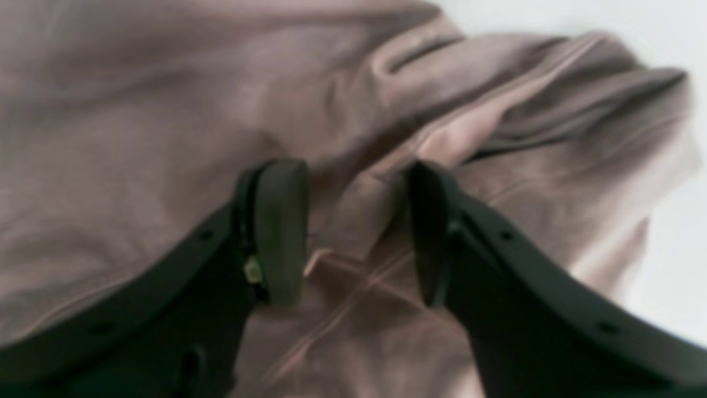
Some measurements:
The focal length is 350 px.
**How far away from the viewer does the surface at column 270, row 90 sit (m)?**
0.128 metres

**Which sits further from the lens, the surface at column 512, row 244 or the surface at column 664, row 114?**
the surface at column 664, row 114

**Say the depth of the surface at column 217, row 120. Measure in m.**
0.129 metres

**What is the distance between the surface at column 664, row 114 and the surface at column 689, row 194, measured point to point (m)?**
0.043 metres

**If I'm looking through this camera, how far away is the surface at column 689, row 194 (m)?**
0.128 metres

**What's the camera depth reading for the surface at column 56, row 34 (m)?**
0.125 metres

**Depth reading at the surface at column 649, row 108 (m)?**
0.109 metres

